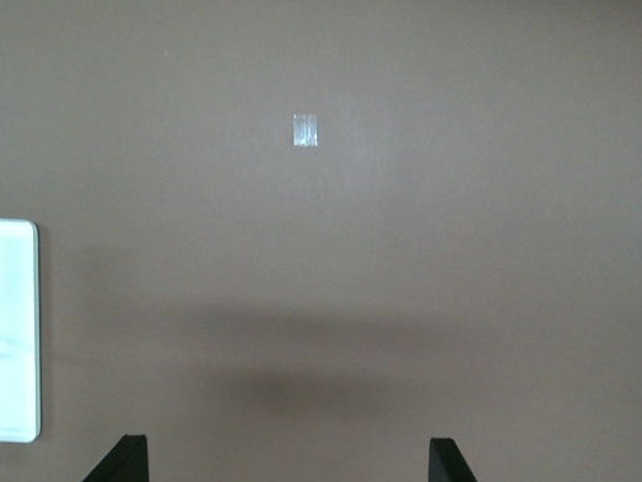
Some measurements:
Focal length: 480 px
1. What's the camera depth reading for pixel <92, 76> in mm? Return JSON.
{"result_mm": 492}
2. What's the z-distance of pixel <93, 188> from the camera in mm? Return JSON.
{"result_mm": 497}
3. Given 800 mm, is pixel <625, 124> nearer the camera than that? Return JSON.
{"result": true}
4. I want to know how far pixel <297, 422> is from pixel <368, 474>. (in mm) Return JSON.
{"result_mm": 98}
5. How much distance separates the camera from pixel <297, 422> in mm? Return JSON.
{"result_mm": 508}
